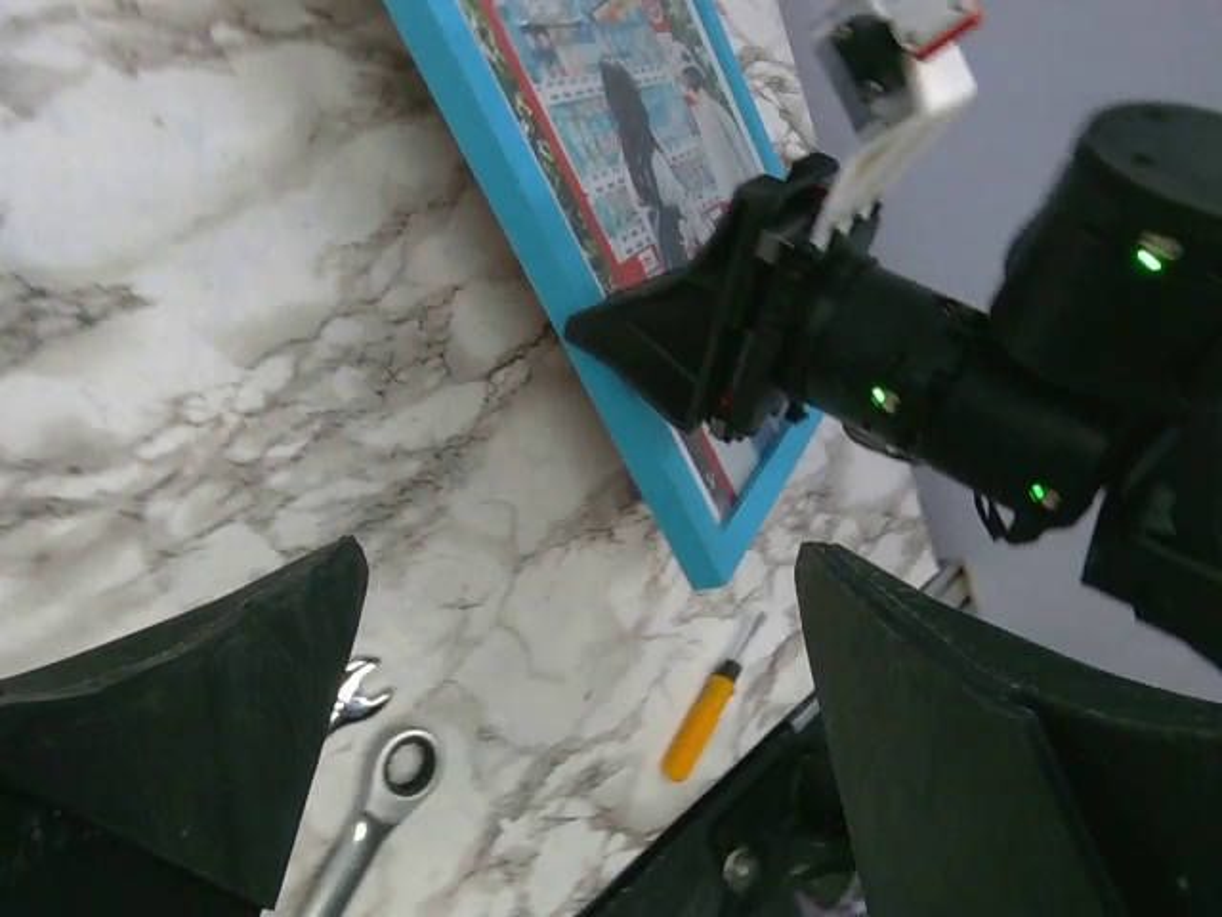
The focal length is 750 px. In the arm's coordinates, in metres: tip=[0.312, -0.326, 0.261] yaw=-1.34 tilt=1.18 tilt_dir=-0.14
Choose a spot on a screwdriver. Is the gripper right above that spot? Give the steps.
Screwdriver: pixel (697, 726)
Spot straight below the gripper: (242, 578)
Offset right in the image ≈ 0.277 m
Offset up in the image ≈ -0.093 m
Image right, in the arm's axes = (cos(yaw), sin(yaw)) = (cos(-1.34), sin(-1.34)) = (0.229, -0.973)
Image up, in the arm's axes = (-sin(yaw), cos(yaw)) = (0.973, 0.229)
Move = offset right * image right + offset up * image up = 0.277 * (0.229, -0.973) + (-0.093) * (0.973, 0.229) = (-0.027, -0.291) m
Goal = tip + move = (0.312, -0.326) + (-0.027, -0.291) = (0.285, -0.617) m
Distance to move = sqrt((-0.027)^2 + (-0.291)^2) = 0.292 m
Lined up (within 0.02 m)? 0.292 >= 0.02, so no
